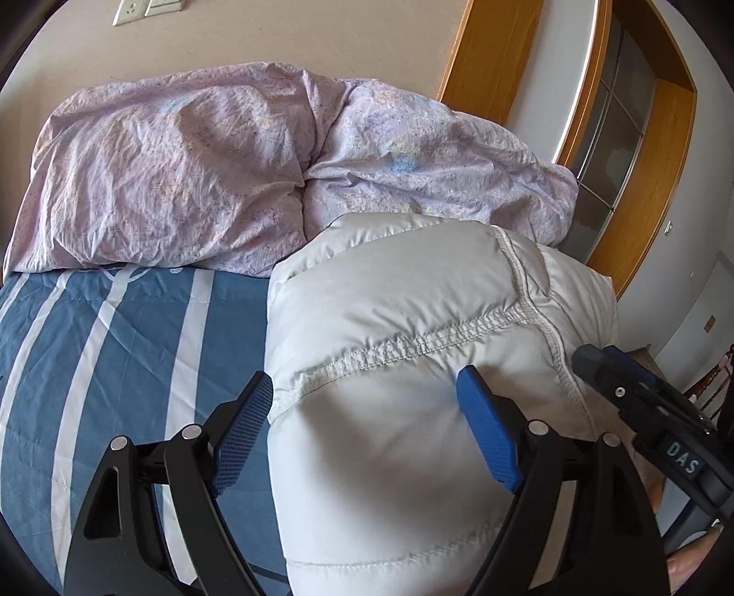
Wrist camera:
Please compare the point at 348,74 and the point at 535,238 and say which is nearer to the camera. the point at 348,74
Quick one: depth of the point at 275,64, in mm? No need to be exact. 286 millimetres
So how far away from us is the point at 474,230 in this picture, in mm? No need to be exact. 165 millimetres
